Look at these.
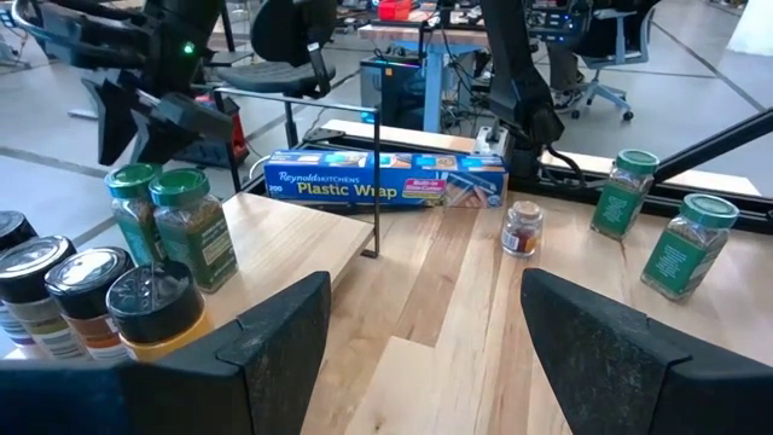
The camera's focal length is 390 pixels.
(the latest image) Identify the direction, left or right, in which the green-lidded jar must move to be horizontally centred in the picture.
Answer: left
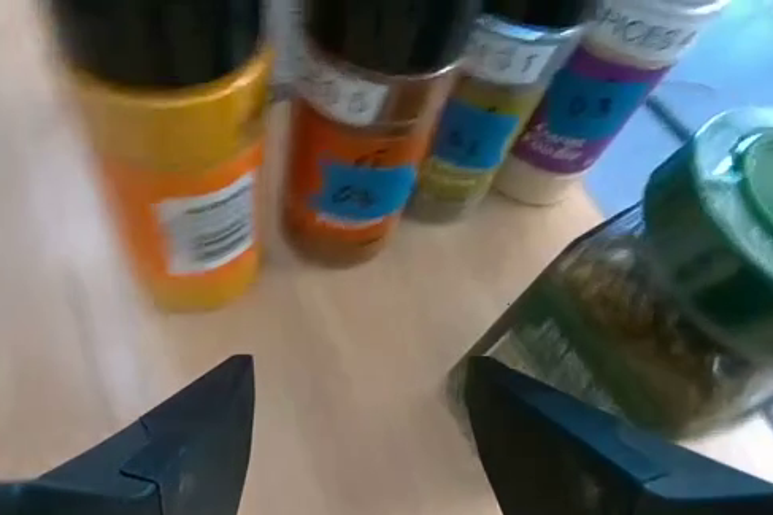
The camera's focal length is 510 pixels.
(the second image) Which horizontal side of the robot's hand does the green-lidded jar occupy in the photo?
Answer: right
